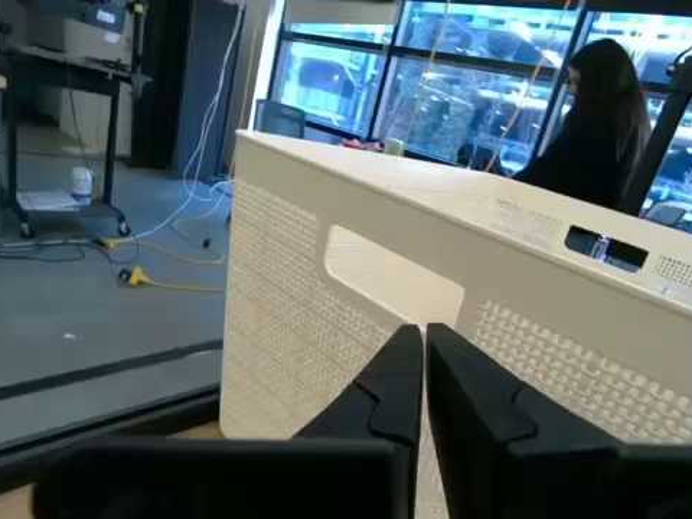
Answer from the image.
Query: Need the closer of the point at column 147, row 186 and the point at column 675, row 42 to the camera. Format: JSON
Result: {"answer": "point at column 675, row 42"}
Query: the depth at the point at column 108, row 235? [cm] Format: JSON
Result: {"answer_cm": 302}
Query: Depth-wise, how much farther is the point at column 54, row 296 than the point at column 668, row 149? [cm] Format: JSON
Result: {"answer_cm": 113}
Query: In the actual world, the point at column 668, row 149 is how far from the point at column 675, row 42? [cm] Format: JSON
Result: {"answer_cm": 269}
Query: what is distance of the point at column 535, row 459 to the camera
[cm] Format: JSON
Result: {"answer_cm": 5}
Query: How far off is the point at column 498, row 241 from whoever took this picture? [cm] Format: JSON
Result: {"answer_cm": 16}
Query: The point at column 535, row 459 and the point at column 498, row 241: distance? [cm] Format: JSON
Result: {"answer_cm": 12}
